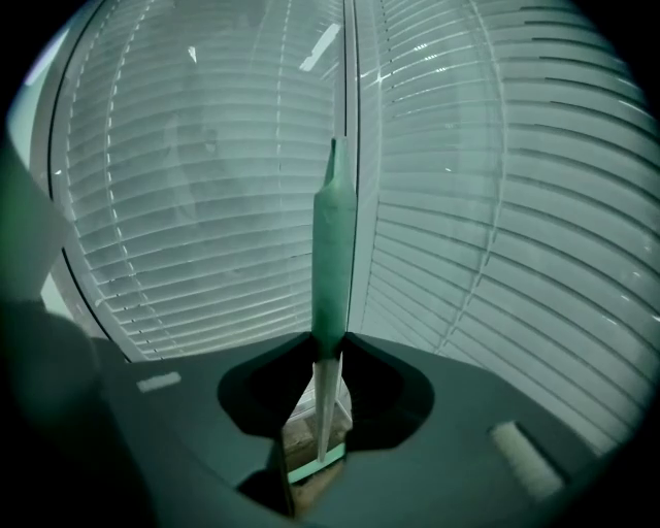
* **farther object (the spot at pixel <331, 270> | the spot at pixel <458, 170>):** The spot at pixel <458, 170>.
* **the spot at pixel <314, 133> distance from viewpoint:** 7.5 inches.
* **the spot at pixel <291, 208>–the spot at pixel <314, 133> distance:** 4.6 inches.
